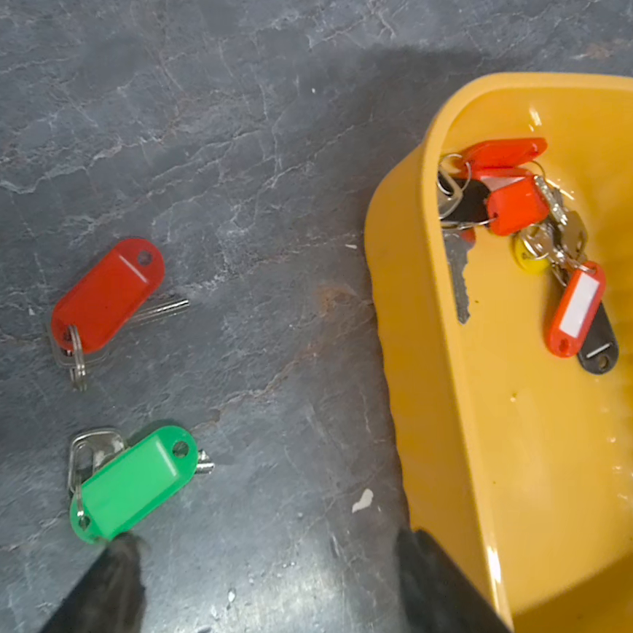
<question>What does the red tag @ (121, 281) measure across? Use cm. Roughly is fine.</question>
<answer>2 centimeters.</answer>
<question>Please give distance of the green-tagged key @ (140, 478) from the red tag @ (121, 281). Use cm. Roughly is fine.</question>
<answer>7 centimeters.</answer>
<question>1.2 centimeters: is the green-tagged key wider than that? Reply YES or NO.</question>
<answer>YES.</answer>
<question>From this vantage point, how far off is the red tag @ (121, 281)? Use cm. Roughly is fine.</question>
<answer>19 centimeters.</answer>
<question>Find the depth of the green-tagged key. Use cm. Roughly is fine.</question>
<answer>18 centimeters.</answer>
